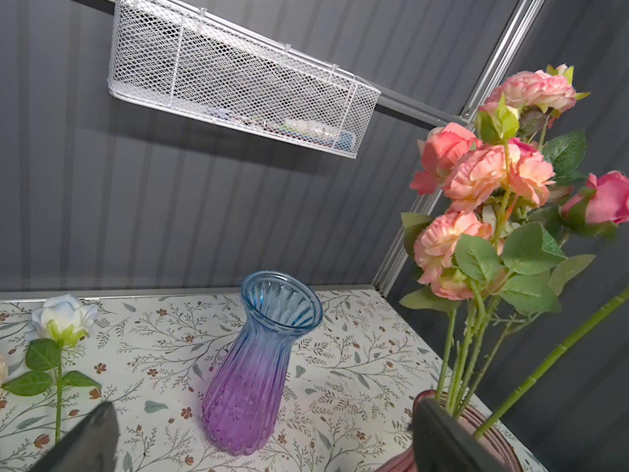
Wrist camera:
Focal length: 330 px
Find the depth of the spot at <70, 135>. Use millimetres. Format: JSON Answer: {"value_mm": 439}
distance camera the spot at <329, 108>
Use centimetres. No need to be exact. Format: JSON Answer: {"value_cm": 54}
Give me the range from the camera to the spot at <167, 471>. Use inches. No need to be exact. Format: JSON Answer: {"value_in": 15}
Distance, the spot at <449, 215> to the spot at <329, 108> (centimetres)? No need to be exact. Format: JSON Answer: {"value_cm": 31}
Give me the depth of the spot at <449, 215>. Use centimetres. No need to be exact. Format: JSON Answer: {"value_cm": 30}
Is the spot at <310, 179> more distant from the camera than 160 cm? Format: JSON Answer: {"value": false}
